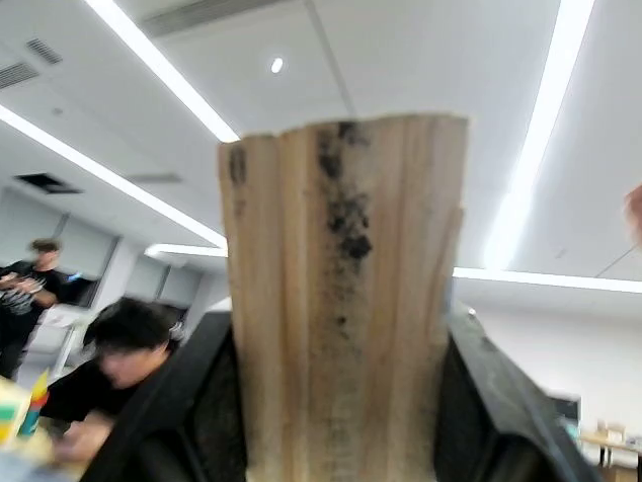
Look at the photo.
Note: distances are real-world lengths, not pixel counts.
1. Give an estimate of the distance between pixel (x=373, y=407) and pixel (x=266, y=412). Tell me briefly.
~24 millimetres
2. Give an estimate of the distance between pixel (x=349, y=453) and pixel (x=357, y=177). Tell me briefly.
approx 62 millimetres
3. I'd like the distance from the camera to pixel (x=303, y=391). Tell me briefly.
Close to 65 millimetres.
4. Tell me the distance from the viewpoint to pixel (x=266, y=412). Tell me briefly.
Roughly 68 millimetres.
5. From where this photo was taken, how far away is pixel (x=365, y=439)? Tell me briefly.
The camera is 67 millimetres from pixel (x=365, y=439).
